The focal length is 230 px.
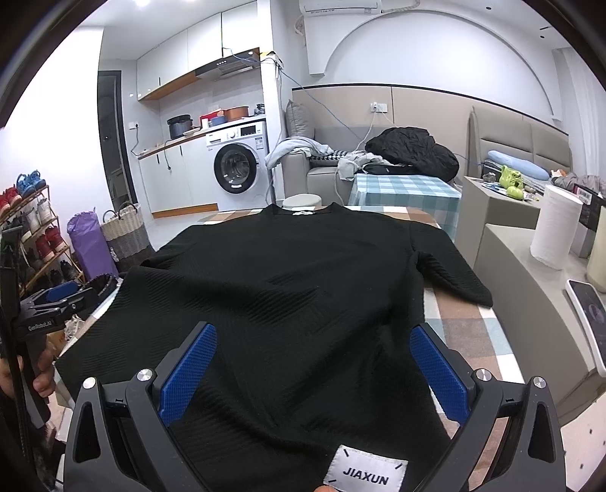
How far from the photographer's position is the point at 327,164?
2.08 metres

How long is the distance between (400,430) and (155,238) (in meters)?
2.80

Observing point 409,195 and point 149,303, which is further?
point 409,195

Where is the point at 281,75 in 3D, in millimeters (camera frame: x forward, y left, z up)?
(1866, 329, 1971)

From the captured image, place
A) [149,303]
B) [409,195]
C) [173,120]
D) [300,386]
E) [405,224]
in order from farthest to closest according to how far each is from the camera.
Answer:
[173,120] > [409,195] > [405,224] > [149,303] > [300,386]

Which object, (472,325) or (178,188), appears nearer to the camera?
(472,325)

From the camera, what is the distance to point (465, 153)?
257.0cm

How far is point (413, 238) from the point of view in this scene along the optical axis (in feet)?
1.44

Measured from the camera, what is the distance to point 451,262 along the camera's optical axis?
35.3 centimetres

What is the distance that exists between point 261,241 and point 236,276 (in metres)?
0.14

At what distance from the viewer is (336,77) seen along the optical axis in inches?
94.74

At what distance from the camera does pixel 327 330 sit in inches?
9.69

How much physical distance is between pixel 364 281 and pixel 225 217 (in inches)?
20.98

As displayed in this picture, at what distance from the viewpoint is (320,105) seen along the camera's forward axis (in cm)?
255.0

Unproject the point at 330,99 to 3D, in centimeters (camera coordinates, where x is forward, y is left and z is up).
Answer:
(255.0, -23.3, 216.3)

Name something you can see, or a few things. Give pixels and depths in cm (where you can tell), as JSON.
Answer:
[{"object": "shoe rack", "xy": [34, 234]}, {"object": "low grey counter", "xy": [530, 272]}, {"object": "sweater", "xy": [284, 284], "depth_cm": 31.7}, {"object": "small checked table", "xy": [405, 189], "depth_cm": 124.0}, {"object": "paper roll", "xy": [555, 231]}, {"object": "white JIAXUN label", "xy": [366, 477]}]

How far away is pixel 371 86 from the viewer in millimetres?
2387

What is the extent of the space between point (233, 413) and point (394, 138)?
8.091ft
